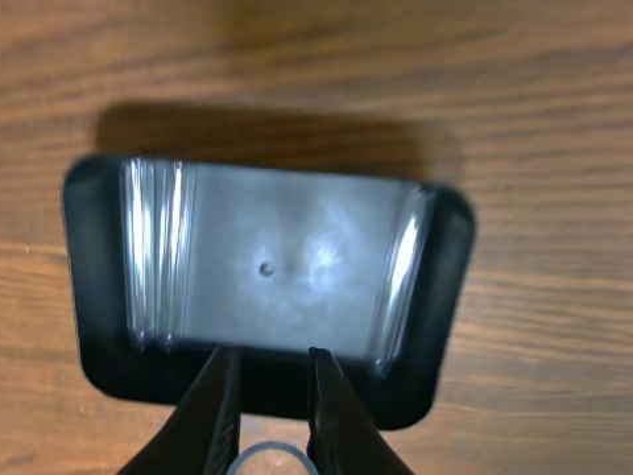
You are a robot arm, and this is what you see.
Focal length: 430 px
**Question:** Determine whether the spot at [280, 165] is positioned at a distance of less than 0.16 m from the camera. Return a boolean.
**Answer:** false

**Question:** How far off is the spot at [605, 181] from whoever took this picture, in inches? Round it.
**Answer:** I'd estimate 9 in.

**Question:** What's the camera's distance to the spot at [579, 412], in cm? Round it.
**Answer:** 28 cm from the camera.

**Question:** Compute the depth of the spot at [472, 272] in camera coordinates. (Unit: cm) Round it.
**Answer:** That's 24 cm.

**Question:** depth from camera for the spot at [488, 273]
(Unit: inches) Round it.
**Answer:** Its depth is about 10 in.

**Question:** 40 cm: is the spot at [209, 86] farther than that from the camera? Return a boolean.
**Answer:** false

